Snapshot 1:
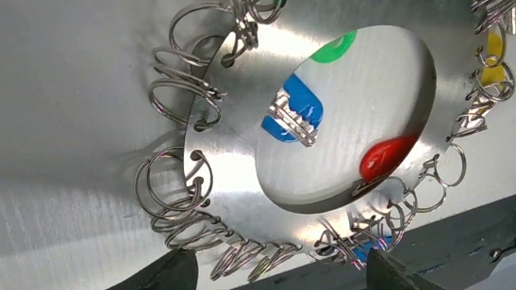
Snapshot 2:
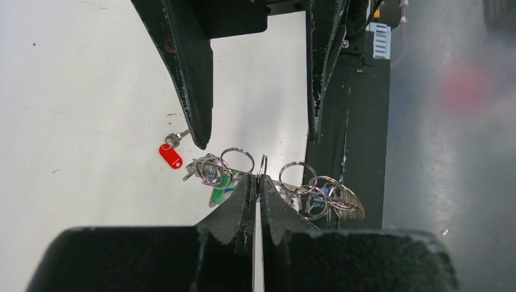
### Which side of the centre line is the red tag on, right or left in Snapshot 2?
Left

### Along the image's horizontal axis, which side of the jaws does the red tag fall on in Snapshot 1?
Right

